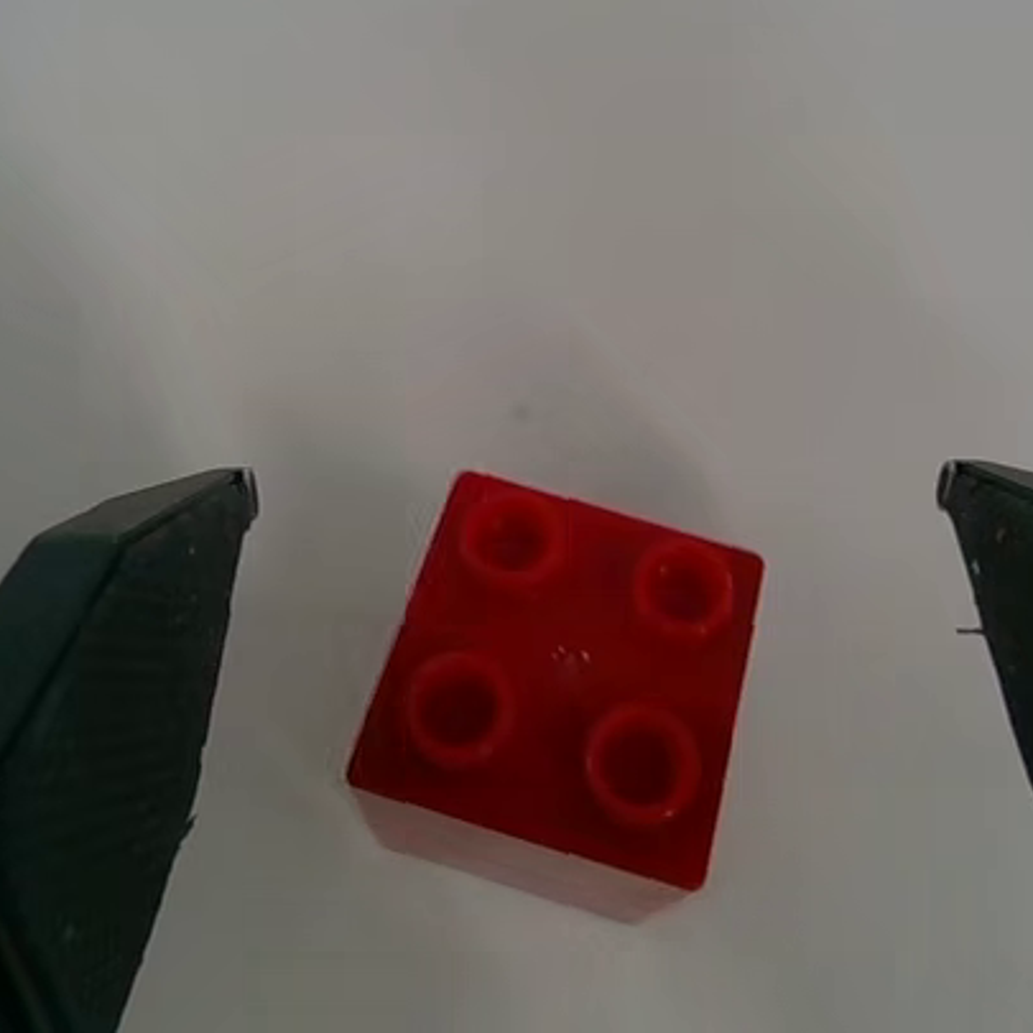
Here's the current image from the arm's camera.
The real width of the red cube is roughly 3.4 cm.
In this image, the depth of the red cube is roughly 9.7 cm.
